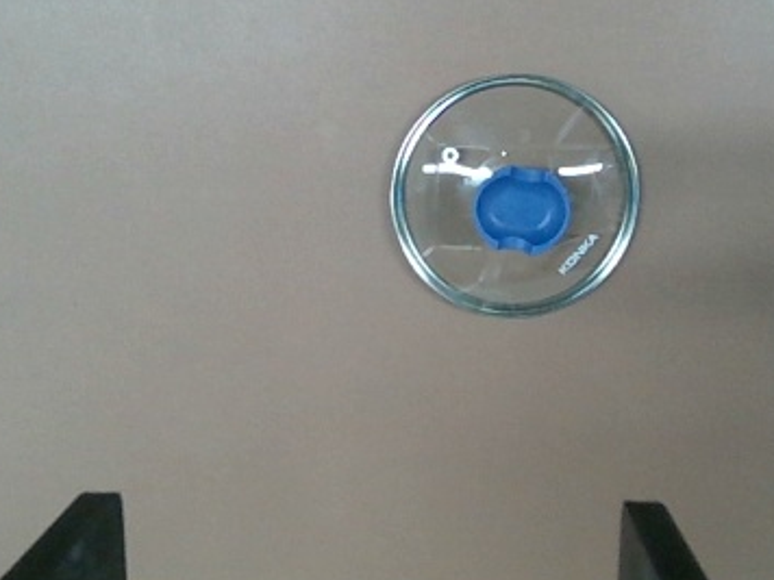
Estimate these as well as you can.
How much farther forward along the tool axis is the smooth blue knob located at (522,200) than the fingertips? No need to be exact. 38 centimeters
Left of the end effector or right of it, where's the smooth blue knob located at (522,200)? right
